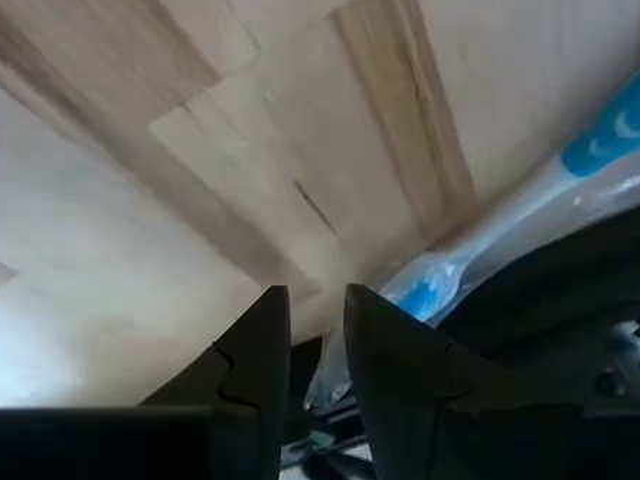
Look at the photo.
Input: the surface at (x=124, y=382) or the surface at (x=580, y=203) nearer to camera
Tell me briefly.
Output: The surface at (x=580, y=203) is closest.
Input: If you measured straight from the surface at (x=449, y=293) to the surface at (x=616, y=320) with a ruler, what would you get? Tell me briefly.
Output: 4.0cm
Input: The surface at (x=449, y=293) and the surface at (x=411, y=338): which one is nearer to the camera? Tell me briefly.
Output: I'd say the surface at (x=411, y=338).
